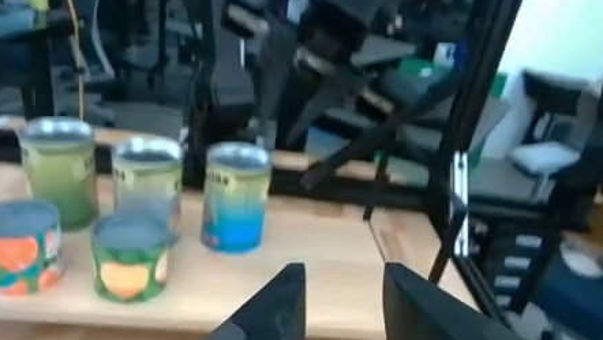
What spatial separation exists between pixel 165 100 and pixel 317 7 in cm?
314.3

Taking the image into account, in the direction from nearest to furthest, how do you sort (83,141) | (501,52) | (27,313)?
(27,313) < (83,141) < (501,52)

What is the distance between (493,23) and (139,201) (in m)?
0.509

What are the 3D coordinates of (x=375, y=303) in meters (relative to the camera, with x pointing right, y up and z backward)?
(0.075, -0.135, -0.436)

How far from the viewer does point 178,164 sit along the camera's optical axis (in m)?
0.428

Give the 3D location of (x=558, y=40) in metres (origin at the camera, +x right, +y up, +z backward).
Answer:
(1.494, 0.750, -2.608)

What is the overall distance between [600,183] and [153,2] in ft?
10.675

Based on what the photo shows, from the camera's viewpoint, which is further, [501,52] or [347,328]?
[501,52]

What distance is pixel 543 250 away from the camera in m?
0.761

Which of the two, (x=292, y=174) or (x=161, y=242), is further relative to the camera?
(x=292, y=174)

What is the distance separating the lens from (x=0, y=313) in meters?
0.353

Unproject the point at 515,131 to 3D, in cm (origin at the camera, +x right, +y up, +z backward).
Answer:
(162.2, 28.6, -337.3)

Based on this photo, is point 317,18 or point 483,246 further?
point 483,246

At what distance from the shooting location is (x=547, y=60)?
266.4 centimetres

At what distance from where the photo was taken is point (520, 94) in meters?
2.847

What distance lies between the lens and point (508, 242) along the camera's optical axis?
748 millimetres

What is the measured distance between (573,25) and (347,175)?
2456 millimetres

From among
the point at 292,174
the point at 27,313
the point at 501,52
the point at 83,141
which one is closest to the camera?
the point at 27,313

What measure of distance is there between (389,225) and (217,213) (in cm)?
32.5

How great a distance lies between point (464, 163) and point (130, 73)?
10.063 feet

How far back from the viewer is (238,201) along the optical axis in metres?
0.441

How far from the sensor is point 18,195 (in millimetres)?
585

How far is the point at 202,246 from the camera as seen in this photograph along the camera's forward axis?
18.64 inches
